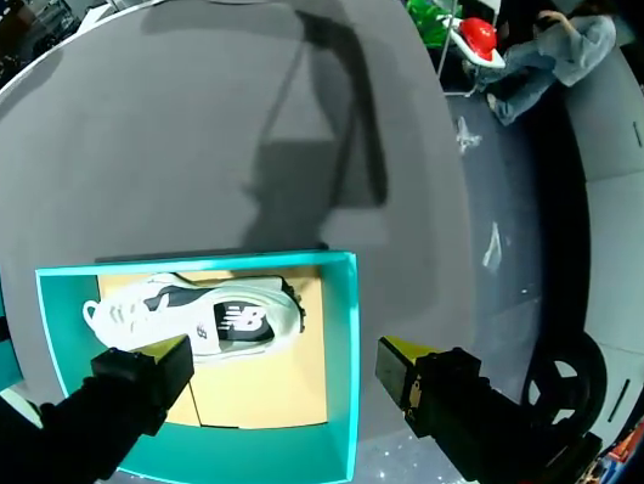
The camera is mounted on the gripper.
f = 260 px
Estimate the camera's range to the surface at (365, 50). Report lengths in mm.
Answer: 388 millimeters
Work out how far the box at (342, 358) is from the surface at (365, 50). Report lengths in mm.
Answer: 511 millimeters
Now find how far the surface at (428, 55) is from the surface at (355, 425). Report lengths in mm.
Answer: 661 millimeters
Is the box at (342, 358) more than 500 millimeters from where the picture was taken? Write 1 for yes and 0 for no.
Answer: 0
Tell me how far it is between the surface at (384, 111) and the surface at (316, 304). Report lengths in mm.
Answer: 331 millimeters
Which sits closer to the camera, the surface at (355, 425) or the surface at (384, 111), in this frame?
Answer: The surface at (355, 425)
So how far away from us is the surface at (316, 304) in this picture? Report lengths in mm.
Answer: 353 millimeters
